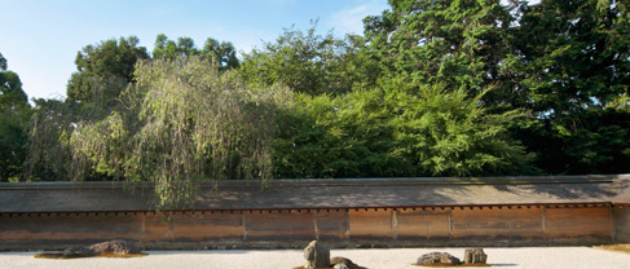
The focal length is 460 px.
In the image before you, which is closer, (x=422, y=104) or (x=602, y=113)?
(x=422, y=104)

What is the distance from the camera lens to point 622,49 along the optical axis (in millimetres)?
16951

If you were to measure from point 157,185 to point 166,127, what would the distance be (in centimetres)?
135

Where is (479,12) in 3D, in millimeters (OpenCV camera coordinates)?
(4927, -3695, 15825)

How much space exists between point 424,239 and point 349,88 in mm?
9174

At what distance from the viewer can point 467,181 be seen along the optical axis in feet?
41.3

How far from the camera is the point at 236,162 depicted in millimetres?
12055

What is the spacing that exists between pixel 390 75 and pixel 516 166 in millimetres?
5388

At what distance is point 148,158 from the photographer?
33.7 ft

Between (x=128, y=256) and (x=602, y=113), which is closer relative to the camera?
(x=128, y=256)

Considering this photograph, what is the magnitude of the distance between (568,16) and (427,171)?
7958mm

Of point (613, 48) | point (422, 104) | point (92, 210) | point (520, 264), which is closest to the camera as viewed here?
point (520, 264)

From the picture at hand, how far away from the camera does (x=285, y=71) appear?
1897cm

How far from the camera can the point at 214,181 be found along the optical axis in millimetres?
11187

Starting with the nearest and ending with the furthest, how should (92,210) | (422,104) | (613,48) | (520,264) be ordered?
(520,264)
(92,210)
(422,104)
(613,48)

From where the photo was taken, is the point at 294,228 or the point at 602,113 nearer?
the point at 294,228

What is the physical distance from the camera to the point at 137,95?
36.5ft

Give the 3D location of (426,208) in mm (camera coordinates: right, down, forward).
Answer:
(2655, 1899, 11878)

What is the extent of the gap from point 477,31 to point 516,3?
2274mm

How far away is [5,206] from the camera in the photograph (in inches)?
411

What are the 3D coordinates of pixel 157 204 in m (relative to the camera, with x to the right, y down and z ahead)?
(-3.78, 1.68, 10.47)

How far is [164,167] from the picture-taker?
402 inches

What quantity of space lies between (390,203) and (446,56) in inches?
254
